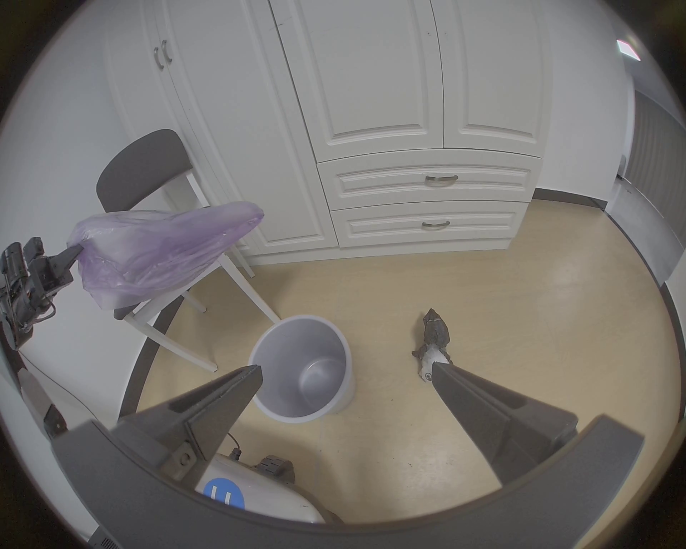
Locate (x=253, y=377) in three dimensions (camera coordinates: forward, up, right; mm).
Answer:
(78, -50, -44)

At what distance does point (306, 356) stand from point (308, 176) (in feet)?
1.899

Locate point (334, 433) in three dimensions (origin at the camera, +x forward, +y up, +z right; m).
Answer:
(0.418, -0.439, -0.023)

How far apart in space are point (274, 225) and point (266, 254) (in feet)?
0.703

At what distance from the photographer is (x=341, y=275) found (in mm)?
810

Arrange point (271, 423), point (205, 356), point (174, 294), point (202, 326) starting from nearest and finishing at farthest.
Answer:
point (174, 294) → point (271, 423) → point (205, 356) → point (202, 326)

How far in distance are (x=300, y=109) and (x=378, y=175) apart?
12.21 inches

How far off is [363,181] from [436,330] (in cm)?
50.4

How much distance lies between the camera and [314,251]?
86.0cm

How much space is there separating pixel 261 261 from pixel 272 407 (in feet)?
2.560

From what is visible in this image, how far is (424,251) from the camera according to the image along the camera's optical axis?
0.782 metres

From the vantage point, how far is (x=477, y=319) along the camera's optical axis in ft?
1.787

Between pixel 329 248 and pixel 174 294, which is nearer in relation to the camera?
pixel 174 294

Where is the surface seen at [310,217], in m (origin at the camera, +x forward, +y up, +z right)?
(0.704, 0.227, -0.128)

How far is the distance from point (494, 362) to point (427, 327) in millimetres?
263

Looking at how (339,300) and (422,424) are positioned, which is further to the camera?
(339,300)

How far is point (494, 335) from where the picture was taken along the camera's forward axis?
492 millimetres

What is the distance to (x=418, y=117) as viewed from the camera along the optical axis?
1.315 feet

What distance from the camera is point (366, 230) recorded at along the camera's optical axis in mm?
725

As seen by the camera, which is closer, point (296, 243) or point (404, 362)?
point (404, 362)

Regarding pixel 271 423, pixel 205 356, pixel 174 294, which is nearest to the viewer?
pixel 174 294

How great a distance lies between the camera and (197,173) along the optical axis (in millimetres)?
561

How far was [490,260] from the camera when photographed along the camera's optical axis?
690 millimetres
